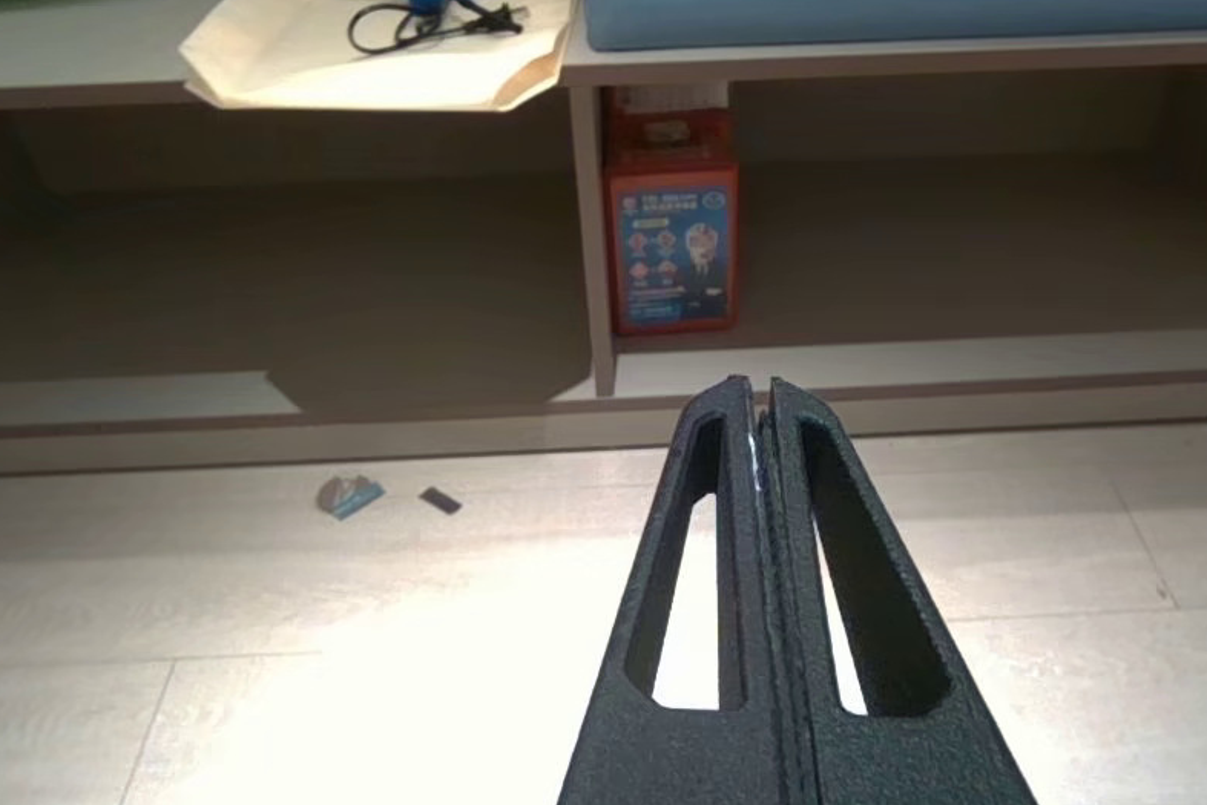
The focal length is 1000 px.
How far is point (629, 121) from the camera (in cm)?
106.7
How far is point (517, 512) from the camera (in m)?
1.022
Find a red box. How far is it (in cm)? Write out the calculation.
Location: (669, 149)
Edges: (672, 114), (672, 331)
Apparent size = 331 - 114 = 217 px
Physical size: about 22.9 cm
Depth = focal length * physical size / apparent size = 1000 * 22.9 / 217 = 105.5 cm
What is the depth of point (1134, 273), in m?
1.187
